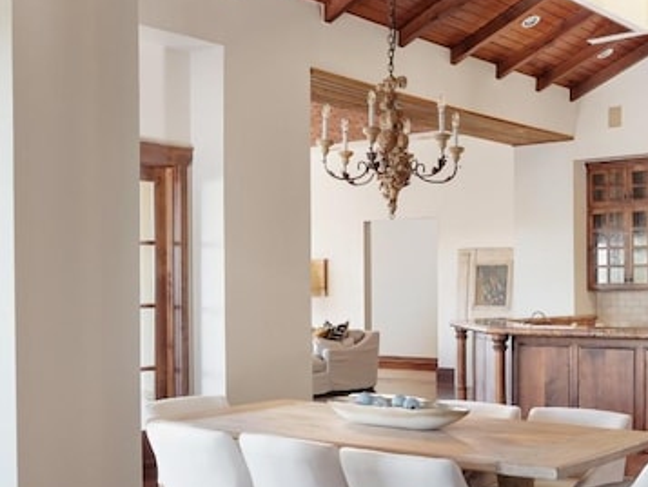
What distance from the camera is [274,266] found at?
6435 mm

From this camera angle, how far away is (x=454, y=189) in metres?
12.9

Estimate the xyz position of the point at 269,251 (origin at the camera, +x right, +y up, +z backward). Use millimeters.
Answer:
(-361, -57, -6404)

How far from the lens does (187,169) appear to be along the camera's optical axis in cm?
658

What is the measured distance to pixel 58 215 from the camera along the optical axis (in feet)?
9.71

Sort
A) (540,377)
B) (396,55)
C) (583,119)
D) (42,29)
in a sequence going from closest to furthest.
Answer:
1. (42,29)
2. (540,377)
3. (396,55)
4. (583,119)

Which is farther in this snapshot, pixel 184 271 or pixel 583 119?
pixel 583 119

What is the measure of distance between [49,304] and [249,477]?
1.31m

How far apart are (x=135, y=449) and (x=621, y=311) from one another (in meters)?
7.99

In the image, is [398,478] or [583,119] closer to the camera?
[398,478]

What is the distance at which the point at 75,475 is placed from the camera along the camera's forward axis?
2945 millimetres

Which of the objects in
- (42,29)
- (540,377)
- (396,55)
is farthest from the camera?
(396,55)

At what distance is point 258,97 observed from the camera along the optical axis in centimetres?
637

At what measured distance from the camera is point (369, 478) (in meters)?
3.21

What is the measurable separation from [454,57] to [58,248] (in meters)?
5.74

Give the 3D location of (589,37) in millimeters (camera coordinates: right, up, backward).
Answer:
(2538, 1978, -8889)

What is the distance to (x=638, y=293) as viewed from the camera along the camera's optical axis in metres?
10.00

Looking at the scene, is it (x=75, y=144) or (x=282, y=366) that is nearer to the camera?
(x=75, y=144)

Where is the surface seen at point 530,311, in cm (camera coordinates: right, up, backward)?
(230, -75, -1025)

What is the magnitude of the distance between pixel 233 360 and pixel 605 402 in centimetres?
245

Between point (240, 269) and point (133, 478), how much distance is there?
3.18m

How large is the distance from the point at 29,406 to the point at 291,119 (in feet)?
13.2

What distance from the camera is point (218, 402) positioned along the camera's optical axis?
16.3ft
